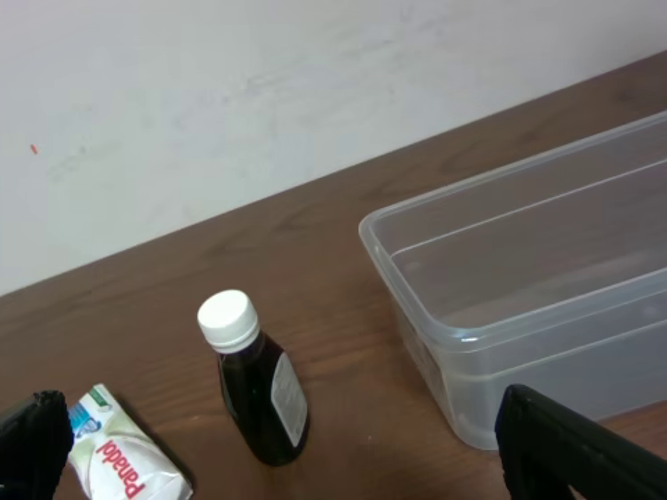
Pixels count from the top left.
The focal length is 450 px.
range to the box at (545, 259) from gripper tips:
0.317m
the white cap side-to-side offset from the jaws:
Left: 0.023m
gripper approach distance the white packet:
0.114m
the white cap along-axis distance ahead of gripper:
0.127m
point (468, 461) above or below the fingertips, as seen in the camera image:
Below
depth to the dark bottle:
0.252m
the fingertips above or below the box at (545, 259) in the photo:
Below
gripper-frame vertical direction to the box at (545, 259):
Down
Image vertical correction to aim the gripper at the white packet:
Down
